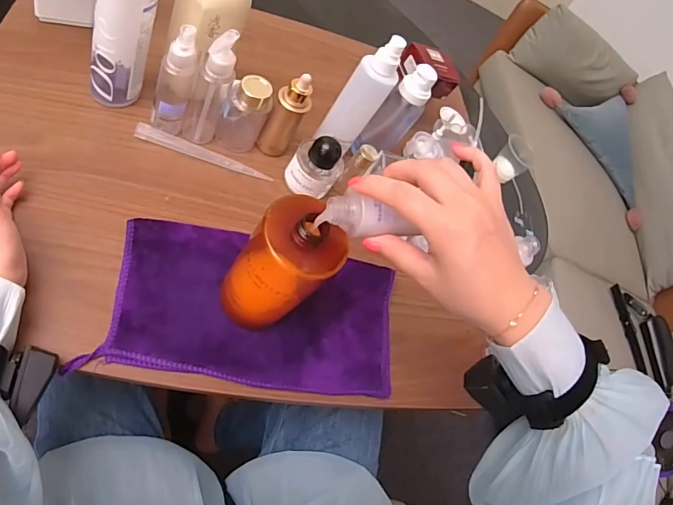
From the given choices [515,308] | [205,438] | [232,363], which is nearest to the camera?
[515,308]

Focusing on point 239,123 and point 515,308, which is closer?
point 515,308

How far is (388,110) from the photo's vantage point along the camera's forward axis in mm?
542

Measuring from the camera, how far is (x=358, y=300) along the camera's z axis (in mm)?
502

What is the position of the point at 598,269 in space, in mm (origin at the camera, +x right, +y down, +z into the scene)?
(759, 55, 1207)

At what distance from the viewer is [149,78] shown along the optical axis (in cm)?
49.1

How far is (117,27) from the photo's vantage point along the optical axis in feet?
1.259

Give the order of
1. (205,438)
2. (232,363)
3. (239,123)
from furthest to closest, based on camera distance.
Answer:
(205,438), (239,123), (232,363)

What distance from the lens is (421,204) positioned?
0.284 metres

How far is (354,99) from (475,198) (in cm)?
25.8

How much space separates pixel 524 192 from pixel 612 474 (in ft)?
1.922

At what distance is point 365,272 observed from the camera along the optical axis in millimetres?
517

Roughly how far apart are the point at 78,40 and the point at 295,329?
449 mm

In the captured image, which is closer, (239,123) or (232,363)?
(232,363)

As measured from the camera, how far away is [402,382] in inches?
19.41

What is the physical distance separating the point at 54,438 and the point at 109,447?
6.5 cm

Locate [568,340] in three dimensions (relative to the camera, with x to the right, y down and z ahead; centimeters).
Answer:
(16.4, 6.1, 29.8)

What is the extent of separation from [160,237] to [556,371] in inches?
14.33

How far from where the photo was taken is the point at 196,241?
0.450m

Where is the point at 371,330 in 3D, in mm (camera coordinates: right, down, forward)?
(38, 81, 495)

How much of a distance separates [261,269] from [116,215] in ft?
0.600

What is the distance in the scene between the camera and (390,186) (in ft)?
0.949
